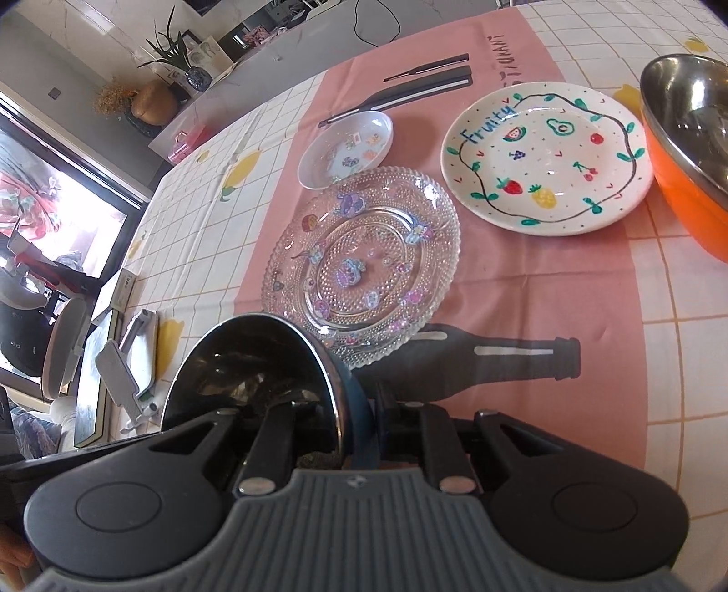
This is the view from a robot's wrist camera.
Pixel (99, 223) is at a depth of 224.4 cm.
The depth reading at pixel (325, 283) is 22.9 cm.
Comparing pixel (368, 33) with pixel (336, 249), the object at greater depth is pixel (368, 33).
